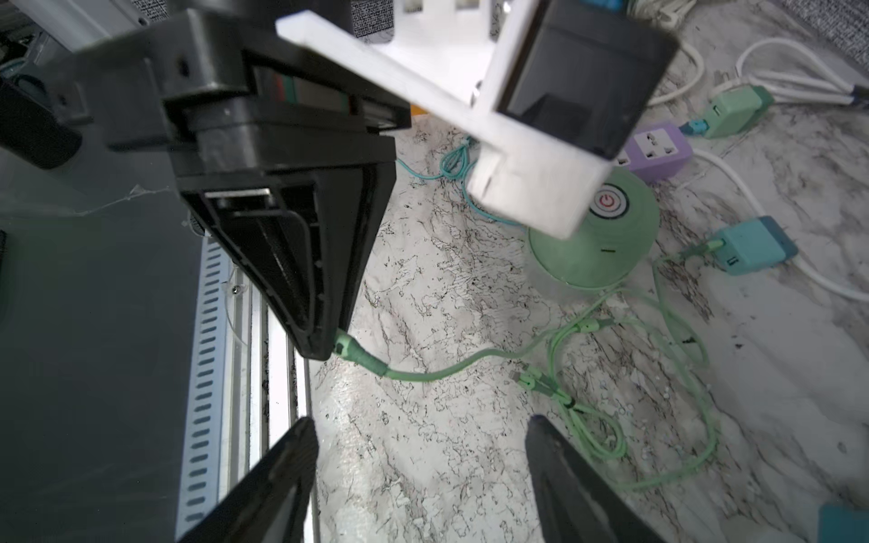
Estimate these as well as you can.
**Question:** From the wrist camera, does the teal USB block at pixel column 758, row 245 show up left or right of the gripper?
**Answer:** right

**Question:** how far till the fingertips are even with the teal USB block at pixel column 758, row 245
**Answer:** approx. 0.196 metres

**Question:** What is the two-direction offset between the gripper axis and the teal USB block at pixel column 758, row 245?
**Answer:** right 0.307 metres, down 0.024 metres

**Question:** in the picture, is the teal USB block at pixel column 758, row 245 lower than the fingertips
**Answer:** no

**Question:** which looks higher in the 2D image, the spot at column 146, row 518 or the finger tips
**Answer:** the finger tips

